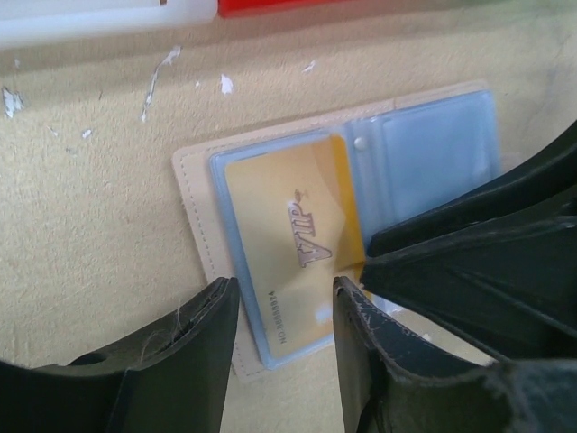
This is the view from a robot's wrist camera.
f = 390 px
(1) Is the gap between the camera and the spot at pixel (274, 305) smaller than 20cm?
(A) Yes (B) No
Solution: (A)
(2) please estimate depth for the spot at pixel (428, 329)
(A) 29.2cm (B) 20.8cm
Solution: (B)
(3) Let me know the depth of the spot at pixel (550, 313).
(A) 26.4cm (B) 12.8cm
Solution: (B)
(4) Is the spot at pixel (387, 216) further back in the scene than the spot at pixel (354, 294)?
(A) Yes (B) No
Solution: (A)
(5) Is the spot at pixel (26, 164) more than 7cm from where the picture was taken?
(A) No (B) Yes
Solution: (B)
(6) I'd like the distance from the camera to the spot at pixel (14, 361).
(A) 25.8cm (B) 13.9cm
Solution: (B)
